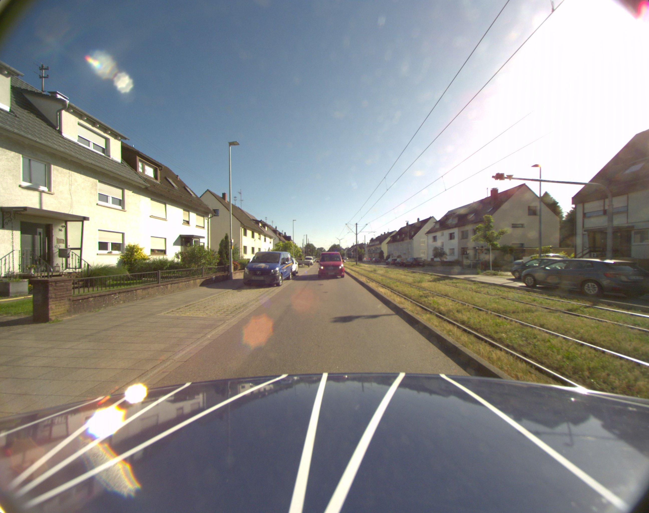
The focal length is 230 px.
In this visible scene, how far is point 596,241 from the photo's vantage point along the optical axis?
1891 centimetres

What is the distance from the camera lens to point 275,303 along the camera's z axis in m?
8.31

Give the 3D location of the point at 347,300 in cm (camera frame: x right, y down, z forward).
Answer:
(83, 160, 872)

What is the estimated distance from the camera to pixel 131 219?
14.2 metres

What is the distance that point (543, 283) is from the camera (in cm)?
1055

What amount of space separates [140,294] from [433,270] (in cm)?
2806

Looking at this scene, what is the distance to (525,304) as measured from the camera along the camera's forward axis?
25.3 ft

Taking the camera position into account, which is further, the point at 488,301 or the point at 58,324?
the point at 488,301

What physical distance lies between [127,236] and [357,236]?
30.3 m

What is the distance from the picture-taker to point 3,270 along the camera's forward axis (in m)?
8.56

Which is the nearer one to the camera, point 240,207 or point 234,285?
point 234,285

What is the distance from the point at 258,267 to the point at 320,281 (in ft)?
15.3

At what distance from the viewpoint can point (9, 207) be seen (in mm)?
8715

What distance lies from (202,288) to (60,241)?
21.1 ft

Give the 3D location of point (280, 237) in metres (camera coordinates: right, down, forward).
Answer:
(-12.29, -5.74, 61.77)

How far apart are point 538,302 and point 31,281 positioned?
1924 centimetres

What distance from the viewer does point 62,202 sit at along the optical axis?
414 inches

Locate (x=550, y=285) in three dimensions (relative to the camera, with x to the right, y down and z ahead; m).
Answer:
(10.08, 1.17, 10.19)

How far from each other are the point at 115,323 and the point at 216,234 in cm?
2944

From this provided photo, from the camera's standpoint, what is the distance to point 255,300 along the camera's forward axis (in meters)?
8.73

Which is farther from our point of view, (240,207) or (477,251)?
(240,207)

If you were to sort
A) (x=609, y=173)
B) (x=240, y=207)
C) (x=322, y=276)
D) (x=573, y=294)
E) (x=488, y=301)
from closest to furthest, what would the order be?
(x=488, y=301) < (x=573, y=294) < (x=322, y=276) < (x=609, y=173) < (x=240, y=207)

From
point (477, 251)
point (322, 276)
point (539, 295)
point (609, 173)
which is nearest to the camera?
point (539, 295)
